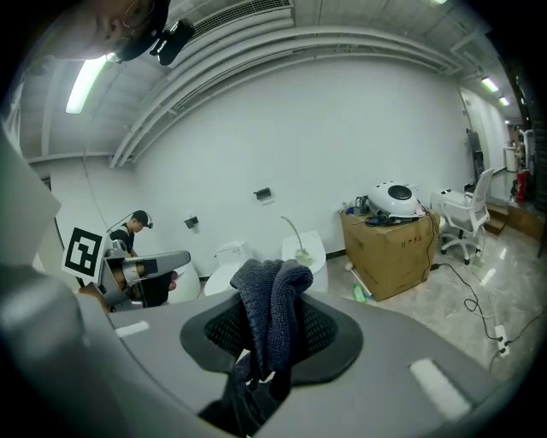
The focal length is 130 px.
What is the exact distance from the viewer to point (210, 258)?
192.8cm

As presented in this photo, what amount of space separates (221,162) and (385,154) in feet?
6.618

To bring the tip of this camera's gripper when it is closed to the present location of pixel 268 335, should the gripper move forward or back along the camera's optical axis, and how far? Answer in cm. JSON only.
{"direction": "back", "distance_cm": 3.5}

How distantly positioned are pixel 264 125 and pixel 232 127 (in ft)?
1.332

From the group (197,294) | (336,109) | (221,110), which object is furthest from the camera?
(197,294)

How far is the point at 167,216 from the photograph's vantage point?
6.020ft

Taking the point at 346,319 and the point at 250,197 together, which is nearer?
the point at 346,319

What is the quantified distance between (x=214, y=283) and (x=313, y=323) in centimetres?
134.9

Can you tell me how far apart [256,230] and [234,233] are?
12.82 inches

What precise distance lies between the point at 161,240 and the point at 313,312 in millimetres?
2943

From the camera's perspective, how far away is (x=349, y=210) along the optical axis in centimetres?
118.7

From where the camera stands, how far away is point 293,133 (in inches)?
49.61

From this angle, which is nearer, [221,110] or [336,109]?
[336,109]

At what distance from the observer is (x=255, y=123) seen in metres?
1.274

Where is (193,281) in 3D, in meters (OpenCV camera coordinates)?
(-1.273, 0.936, 1.751)

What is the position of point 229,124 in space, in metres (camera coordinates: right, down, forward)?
(-0.542, -1.208, 1.308)

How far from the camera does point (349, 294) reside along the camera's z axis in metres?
1.015

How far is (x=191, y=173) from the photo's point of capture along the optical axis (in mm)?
1558

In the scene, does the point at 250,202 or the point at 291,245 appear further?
the point at 250,202

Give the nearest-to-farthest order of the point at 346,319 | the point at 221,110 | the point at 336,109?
1. the point at 346,319
2. the point at 336,109
3. the point at 221,110

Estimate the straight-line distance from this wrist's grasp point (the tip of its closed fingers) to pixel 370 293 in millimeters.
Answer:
1369

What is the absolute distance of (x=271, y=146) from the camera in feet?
4.393

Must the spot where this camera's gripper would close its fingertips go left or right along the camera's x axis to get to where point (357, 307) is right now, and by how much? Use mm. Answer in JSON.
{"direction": "right", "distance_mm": 57}

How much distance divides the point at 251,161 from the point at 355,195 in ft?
4.268

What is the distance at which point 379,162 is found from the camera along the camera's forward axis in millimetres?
1203

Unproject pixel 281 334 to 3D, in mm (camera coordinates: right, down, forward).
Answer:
(5, 73, 69)

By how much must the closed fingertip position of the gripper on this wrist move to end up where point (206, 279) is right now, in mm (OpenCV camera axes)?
(-1211, 967, 1964)
